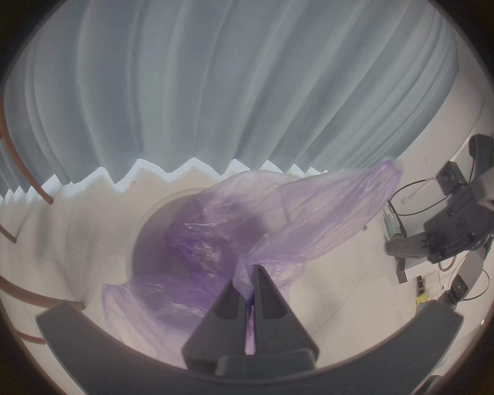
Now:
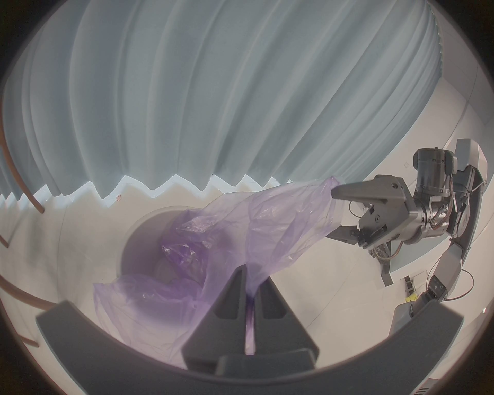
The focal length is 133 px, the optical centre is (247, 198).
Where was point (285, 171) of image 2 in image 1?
[308, 158]
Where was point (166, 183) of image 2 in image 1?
[183, 168]
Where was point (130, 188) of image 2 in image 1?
[144, 172]
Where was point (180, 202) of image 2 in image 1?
[198, 186]
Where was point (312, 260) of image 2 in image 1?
[334, 252]
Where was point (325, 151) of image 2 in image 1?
[349, 138]
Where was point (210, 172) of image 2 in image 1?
[230, 156]
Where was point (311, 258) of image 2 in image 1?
[333, 250]
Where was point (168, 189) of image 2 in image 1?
[186, 173]
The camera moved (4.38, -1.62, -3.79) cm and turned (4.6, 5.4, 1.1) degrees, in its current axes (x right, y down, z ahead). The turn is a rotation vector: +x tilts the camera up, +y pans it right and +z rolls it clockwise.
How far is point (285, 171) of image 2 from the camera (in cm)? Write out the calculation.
In image 1: (308, 158)
Lens distortion: small
With the camera's turn undone = (308, 158) rotated by (-4.6, -5.4, -1.1) degrees = (292, 170)
Disparity in x = 292 - 285 = 7 px, too small to triangulate
Depth ≈ 82.1 cm
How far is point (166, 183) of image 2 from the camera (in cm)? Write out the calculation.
In image 1: (183, 168)
Lens distortion: too large to triangulate
Depth ≈ 54.1 cm
